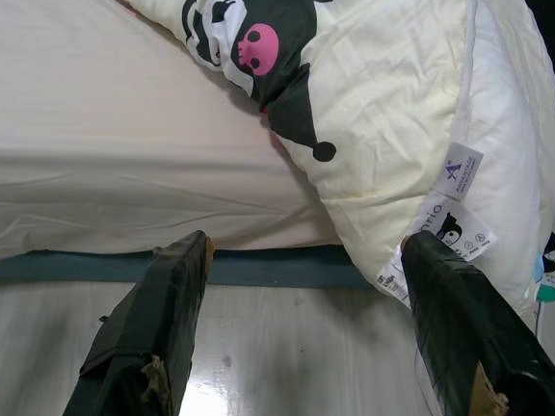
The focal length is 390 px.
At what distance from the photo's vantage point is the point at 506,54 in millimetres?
317

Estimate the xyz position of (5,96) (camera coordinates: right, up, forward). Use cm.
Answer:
(-25.7, 10.5, 35.9)

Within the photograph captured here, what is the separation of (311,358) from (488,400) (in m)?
0.685

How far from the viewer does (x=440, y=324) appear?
0.084 metres

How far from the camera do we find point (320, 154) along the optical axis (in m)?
0.311

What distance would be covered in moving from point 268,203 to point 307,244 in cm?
11.3

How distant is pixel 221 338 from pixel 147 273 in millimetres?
665

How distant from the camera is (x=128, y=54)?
390mm

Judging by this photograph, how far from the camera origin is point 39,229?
445 millimetres

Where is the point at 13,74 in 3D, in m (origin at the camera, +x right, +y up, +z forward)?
(-0.256, 0.130, 0.369)

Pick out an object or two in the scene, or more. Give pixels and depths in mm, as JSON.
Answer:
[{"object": "blanket", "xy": [402, 80], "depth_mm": 278}, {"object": "white tag", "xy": [456, 171], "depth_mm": 295}]

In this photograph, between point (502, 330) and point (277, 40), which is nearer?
point (502, 330)

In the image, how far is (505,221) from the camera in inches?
12.40

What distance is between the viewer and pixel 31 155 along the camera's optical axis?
1.152ft

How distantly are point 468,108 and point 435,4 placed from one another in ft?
0.258

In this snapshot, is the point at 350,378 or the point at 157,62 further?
the point at 350,378

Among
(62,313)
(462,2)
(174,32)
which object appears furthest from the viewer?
(62,313)

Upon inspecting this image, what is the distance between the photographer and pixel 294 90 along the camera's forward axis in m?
0.306
